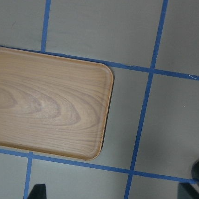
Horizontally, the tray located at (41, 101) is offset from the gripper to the left.
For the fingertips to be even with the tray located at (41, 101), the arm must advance 339 mm.
